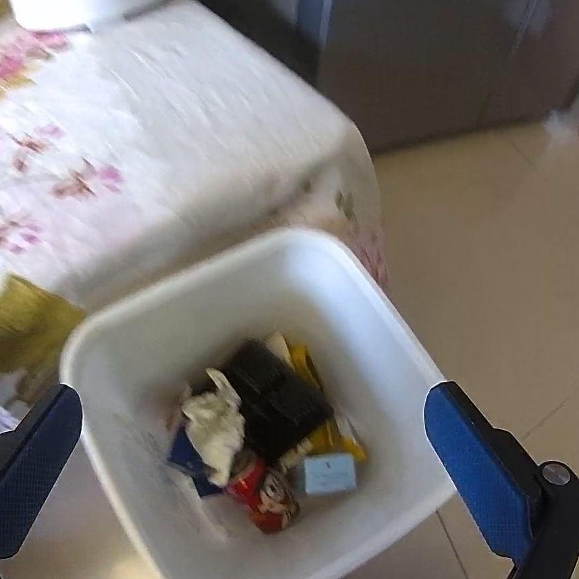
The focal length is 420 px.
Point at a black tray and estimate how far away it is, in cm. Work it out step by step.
Location: (276, 395)
Edges: (230, 354), (303, 441)
Apparent span = √((303 − 230)² + (441 − 354)²) = 114 px
Actual span ≈ 11.3 cm
Distance = focal length × actual span / apparent span = 420 × 11.3 / 114 = 41.6 cm
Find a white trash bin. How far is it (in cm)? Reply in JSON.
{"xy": [355, 272], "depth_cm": 29.5}
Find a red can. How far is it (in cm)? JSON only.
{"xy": [266, 497], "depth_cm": 35.5}
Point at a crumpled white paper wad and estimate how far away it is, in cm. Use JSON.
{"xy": [215, 422], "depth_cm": 36.0}
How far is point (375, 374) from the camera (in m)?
0.319
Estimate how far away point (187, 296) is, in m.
0.295
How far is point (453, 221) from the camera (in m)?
0.646
